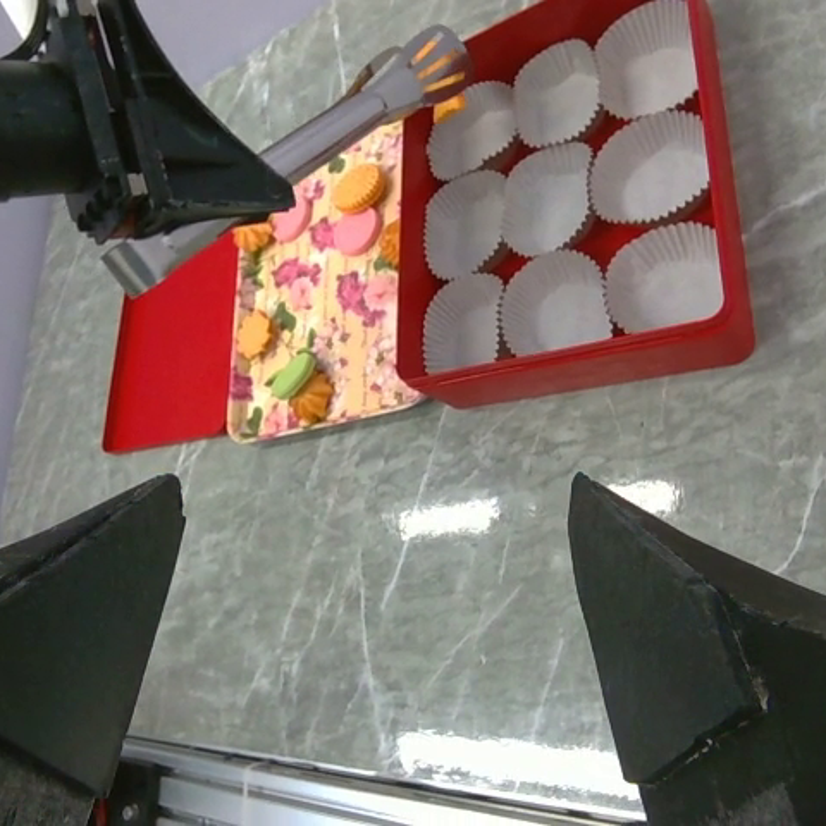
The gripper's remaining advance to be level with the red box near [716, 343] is 16.7 centimetres.
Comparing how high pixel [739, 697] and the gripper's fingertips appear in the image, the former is lower.
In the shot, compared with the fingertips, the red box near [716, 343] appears higher.
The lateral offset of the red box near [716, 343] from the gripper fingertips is 16.8 centimetres to the right.
